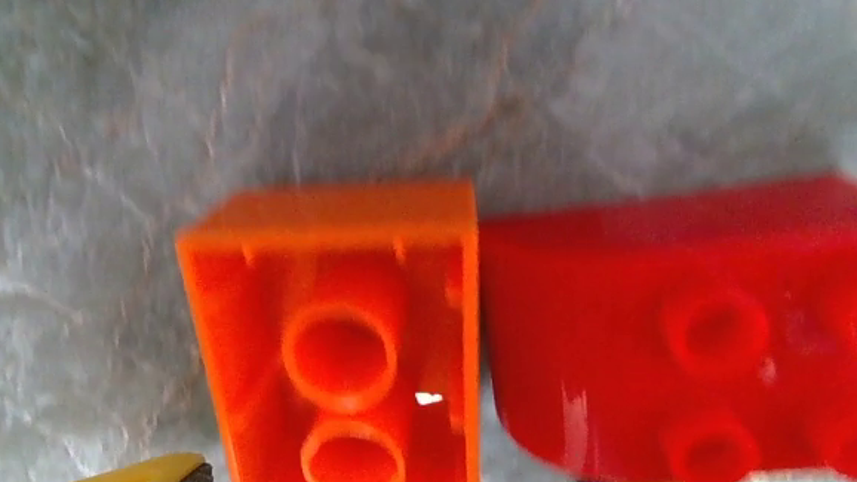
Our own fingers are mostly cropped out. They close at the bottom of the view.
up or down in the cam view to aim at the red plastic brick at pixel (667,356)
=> up
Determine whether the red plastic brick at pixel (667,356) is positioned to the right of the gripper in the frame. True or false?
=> true
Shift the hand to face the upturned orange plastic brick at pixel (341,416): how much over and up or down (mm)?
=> left 6 millimeters; up 25 millimeters
